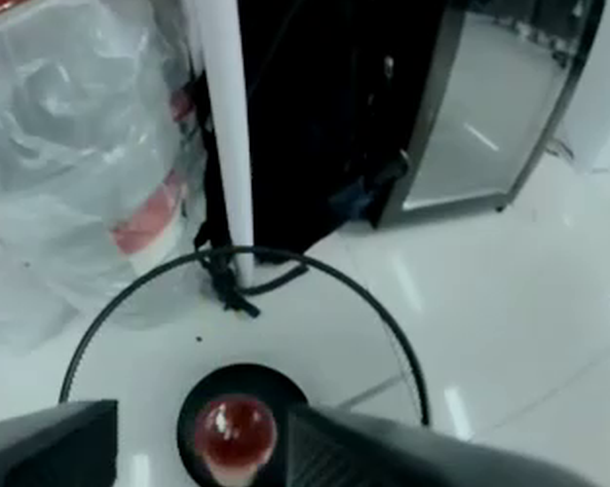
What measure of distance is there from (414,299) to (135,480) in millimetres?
525

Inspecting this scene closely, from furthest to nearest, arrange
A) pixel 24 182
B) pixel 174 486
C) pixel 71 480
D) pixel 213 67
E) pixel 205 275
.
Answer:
pixel 205 275 > pixel 174 486 > pixel 213 67 > pixel 24 182 > pixel 71 480

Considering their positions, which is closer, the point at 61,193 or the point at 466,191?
the point at 61,193

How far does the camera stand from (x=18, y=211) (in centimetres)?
17.0

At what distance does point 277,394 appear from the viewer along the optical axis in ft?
1.28

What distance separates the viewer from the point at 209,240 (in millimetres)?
411

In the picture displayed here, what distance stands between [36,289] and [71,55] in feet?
1.21

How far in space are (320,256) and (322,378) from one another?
8.09 inches

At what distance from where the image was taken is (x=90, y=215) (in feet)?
0.71

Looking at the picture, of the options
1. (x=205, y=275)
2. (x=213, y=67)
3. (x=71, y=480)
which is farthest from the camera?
(x=205, y=275)

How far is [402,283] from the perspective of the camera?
0.53 metres

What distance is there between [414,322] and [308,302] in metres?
0.18

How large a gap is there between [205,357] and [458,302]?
0.44 metres

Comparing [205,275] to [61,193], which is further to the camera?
[205,275]

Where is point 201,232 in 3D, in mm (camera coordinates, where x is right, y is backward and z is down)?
(-146, -407, -17)

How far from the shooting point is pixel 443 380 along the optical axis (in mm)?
451

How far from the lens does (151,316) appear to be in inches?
15.91

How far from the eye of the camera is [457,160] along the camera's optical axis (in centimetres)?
49.1

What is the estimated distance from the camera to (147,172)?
0.812 ft

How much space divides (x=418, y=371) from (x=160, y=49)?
0.53 metres

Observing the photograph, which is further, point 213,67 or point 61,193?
point 213,67

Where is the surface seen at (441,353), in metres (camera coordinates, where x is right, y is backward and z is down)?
(0.228, -0.473, 0.170)

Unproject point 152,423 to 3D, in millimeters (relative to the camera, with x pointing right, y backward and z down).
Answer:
(-206, -344, 269)
